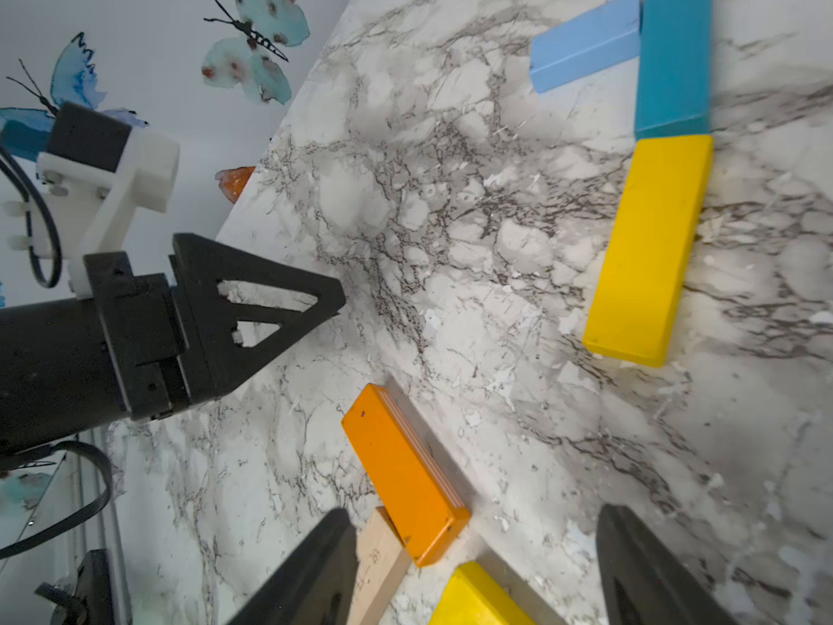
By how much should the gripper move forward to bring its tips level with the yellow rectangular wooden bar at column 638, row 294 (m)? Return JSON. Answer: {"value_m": 0.073}
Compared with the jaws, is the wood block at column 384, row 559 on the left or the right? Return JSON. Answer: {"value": "left"}
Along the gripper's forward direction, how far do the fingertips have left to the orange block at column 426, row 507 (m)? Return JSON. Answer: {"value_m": 0.053}
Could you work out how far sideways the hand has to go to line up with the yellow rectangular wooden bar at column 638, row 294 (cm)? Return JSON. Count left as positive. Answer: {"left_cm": -6.5}
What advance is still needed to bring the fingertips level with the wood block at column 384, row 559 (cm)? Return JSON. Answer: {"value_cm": 4.6}
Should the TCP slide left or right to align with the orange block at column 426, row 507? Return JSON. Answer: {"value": "left"}
